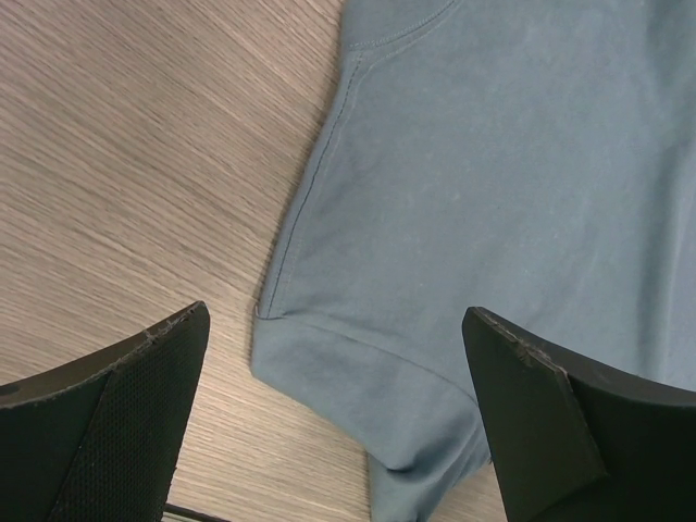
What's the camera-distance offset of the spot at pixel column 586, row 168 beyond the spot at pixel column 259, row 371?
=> 4.9 centimeters
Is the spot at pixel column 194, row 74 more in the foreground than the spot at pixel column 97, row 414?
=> no
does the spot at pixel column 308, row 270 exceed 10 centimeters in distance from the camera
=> yes
